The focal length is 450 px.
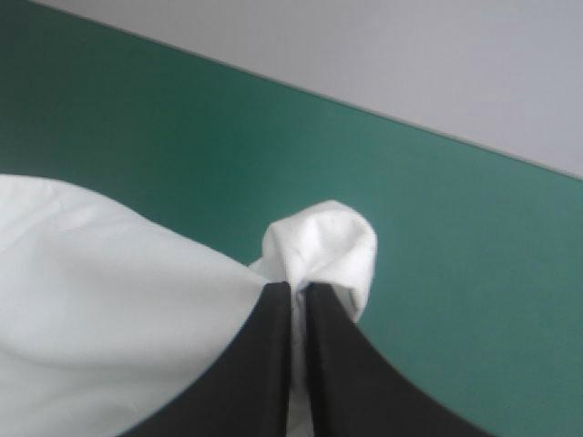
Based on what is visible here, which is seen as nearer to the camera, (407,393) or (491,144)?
(407,393)

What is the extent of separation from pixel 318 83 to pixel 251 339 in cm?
46.4

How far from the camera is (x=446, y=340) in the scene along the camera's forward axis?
40.6 centimetres

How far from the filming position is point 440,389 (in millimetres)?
390

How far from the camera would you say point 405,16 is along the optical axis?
0.544 metres

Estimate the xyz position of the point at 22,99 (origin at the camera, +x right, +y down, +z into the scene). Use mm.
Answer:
(-306, -112, 519)

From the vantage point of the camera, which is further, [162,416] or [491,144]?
[491,144]

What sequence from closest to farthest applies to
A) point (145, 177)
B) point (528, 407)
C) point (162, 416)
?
point (162, 416) < point (528, 407) < point (145, 177)

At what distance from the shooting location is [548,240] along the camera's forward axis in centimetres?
44.4

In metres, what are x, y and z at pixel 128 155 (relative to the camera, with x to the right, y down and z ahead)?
(-0.174, -0.046, 0.487)

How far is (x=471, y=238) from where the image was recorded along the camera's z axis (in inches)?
17.53

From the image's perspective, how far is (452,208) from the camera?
45.8cm

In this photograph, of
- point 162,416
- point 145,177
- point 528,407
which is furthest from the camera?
point 145,177

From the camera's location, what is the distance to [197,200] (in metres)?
0.464

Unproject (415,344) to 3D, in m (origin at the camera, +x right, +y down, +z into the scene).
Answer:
(0.112, 0.132, 0.405)

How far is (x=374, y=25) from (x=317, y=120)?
0.504 ft

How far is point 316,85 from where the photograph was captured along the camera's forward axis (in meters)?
0.521

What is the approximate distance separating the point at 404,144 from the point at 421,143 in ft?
0.058

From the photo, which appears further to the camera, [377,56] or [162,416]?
[377,56]

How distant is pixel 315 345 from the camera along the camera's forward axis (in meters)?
0.089

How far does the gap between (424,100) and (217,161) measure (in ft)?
0.793

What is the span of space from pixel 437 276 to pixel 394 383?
1.246 feet

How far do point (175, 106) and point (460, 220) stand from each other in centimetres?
33.3
